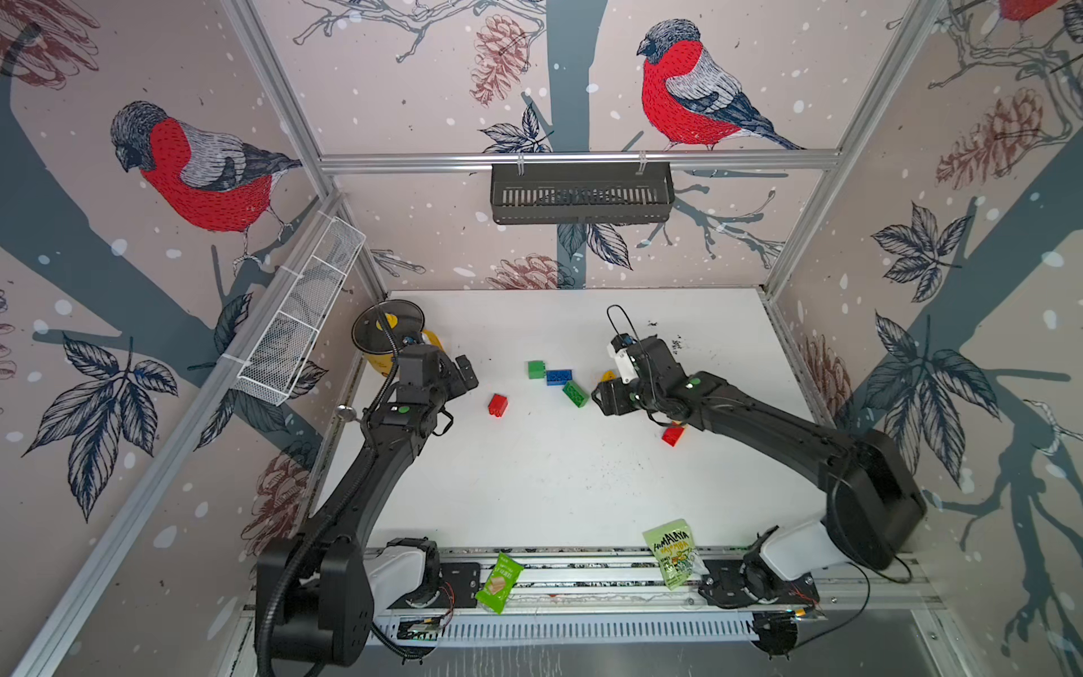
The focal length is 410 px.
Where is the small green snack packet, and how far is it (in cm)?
(494, 594), 72.6 cm
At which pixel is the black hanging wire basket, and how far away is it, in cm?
(521, 192), 95.7 cm
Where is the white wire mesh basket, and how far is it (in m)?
(315, 291), 0.921 m
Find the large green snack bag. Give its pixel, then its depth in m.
(672, 543), 0.785 m
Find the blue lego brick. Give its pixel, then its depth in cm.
(554, 378), 101.5 cm
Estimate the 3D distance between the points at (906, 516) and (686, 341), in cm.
68.2
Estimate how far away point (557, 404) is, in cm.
99.8
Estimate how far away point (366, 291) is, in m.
1.230
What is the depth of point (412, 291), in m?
1.270
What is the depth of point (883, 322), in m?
0.814
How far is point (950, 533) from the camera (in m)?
0.692
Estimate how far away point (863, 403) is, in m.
0.886
